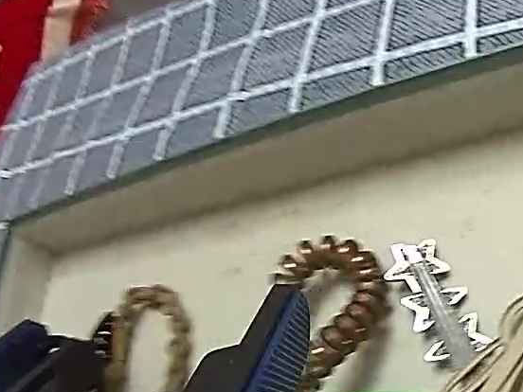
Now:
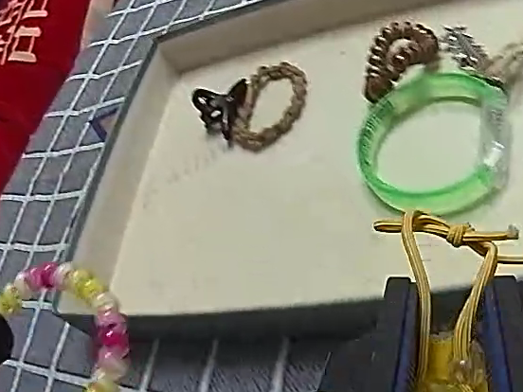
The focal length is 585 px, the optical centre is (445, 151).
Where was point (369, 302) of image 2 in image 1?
out of view
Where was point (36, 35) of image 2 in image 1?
out of view
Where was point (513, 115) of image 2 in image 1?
out of view
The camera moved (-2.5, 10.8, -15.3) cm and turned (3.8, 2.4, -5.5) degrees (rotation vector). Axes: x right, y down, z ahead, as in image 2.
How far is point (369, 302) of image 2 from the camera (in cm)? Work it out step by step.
Match in image 1: out of view, so can't triangulate
Estimated depth ≈ 20.5 cm
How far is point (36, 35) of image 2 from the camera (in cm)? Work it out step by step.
Match in image 1: out of view, so can't triangulate
Estimated depth ≈ 86.4 cm
